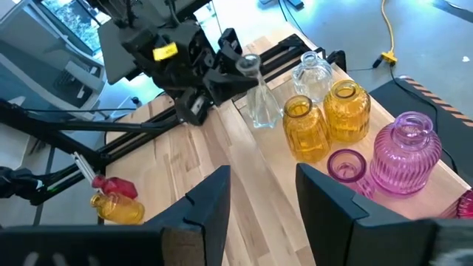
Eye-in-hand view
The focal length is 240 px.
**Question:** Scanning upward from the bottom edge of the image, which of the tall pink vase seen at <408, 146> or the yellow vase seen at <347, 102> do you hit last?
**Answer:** the yellow vase

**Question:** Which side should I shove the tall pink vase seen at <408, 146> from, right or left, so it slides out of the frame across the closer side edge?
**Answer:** left

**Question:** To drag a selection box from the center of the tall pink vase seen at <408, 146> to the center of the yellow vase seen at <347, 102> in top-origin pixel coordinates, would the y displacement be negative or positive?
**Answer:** negative

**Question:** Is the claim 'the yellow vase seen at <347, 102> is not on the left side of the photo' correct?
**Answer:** yes

